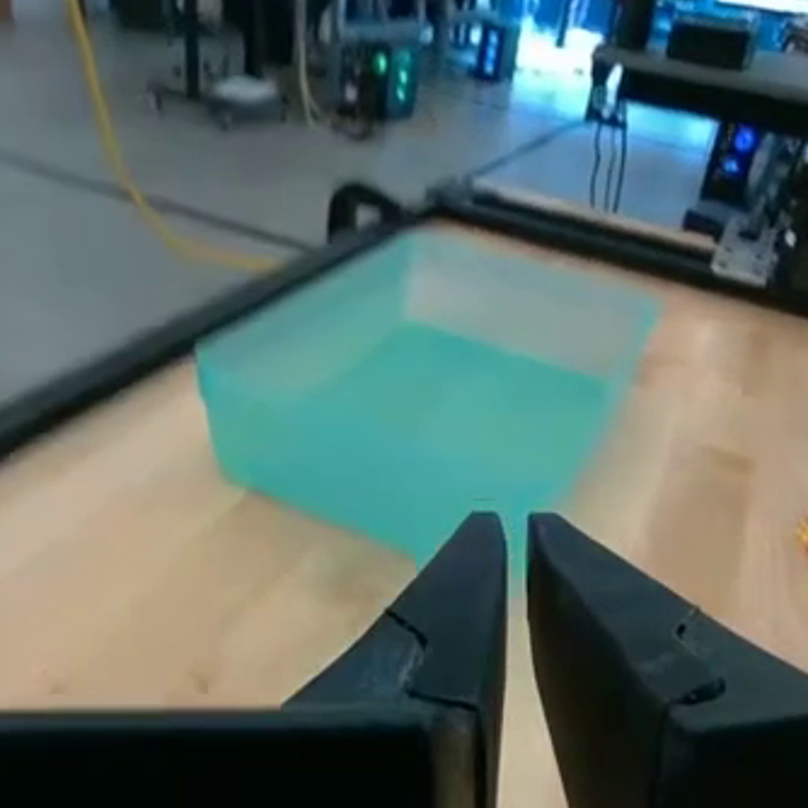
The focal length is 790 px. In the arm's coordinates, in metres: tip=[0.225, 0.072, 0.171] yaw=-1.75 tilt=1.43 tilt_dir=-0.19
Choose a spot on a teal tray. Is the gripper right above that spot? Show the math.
Teal tray: at (424, 407)
Spot straight below the gripper: below the picture
Offset right in the picture ≈ -0.002 m
Offset up in the picture ≈ 0.335 m
Picture right, in the arm's axes = (cos(yaw), sin(yaw)) = (cos(-1.75), sin(-1.75)) = (-0.178, -0.984)
Picture up, in the arm's axes = (-sin(yaw), cos(yaw)) = (0.984, -0.178)
Move = offset right * picture right + offset up * picture up = -0.002 * (-0.178, -0.984) + 0.335 * (0.984, -0.178) = (0.330, -0.058) m
New position = tip + move = (0.225, 0.072) + (0.330, -0.058) = (0.555, 0.014) m
Distance to move = sqrt(0.330^2 + (-0.058)^2) = 0.335 m
Lined up (within 0.02 m)? 0.335 >= 0.02, so no
